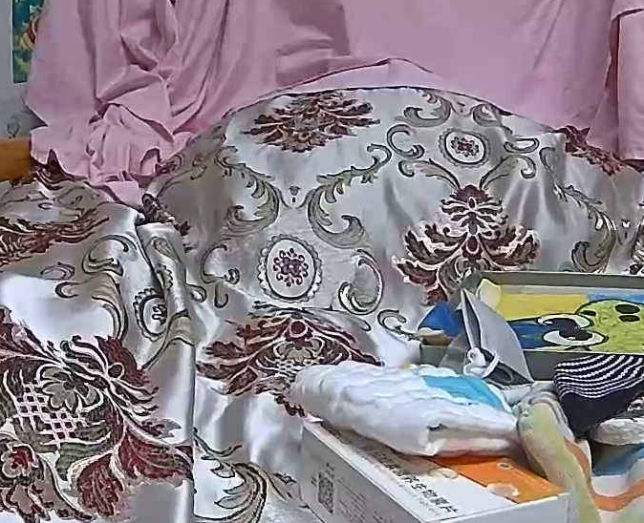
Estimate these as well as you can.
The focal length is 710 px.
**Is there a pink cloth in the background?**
Yes, there is

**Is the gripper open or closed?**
Can't tell, no gripper is visible

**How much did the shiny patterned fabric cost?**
The photo can't tell us what the fabric cost.

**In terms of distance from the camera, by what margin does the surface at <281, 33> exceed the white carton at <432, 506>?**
985 mm.

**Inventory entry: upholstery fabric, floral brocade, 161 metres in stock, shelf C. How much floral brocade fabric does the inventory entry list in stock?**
161 metres

